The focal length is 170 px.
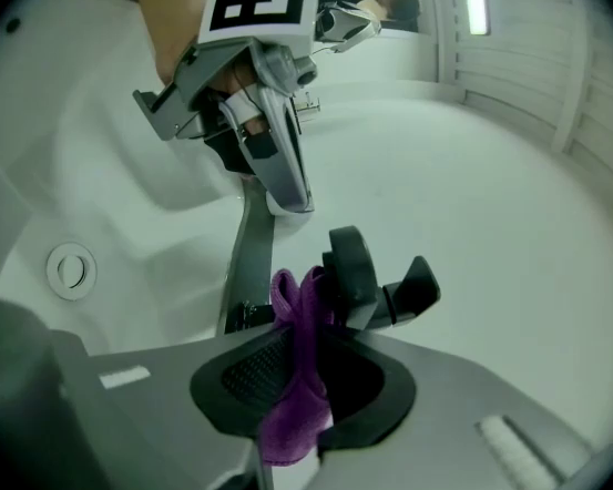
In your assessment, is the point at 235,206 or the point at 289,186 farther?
the point at 235,206

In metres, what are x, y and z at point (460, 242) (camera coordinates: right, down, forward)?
(0.282, -0.002, 0.242)

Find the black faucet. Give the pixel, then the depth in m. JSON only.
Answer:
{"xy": [355, 261], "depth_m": 0.069}

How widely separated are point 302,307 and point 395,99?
200.7cm

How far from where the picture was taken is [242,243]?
208 mm

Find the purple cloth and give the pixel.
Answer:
(294, 400)

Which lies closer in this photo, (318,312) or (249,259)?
(318,312)

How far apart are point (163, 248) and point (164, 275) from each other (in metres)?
0.040

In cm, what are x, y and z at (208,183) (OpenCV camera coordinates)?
(-16.3, -10.1, 24.6)

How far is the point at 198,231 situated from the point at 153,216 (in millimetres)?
76

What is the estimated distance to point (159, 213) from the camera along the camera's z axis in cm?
19.8

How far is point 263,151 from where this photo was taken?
0.346 ft

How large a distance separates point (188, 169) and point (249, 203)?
12.0 centimetres

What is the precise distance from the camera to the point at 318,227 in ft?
1.105

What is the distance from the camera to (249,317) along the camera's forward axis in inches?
6.48

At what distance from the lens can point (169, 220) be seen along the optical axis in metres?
0.206

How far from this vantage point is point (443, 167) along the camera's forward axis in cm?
38.7

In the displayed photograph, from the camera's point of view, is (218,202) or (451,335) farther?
(218,202)

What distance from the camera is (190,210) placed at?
23.0 cm
